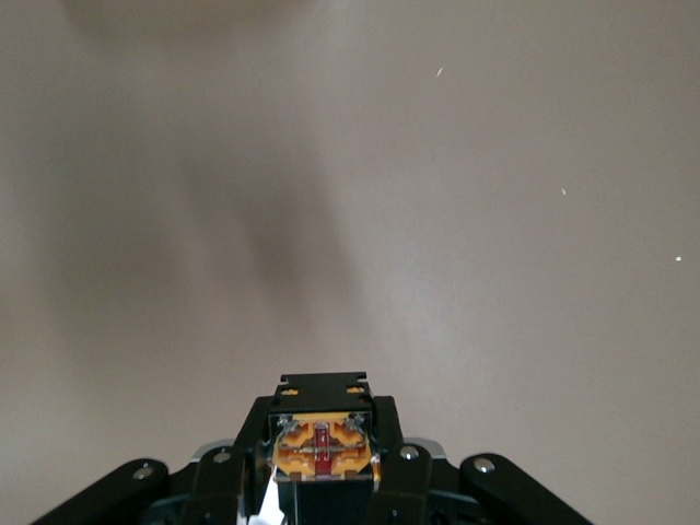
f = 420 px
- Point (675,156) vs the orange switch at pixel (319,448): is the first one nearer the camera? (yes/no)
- no
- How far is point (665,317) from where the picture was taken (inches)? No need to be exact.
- about 16 inches
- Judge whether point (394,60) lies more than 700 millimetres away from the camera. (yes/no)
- no
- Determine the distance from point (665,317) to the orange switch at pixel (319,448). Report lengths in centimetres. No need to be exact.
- about 41 centimetres
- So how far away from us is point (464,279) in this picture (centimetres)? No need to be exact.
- about 41 centimetres
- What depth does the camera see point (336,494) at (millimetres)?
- about 136 millimetres
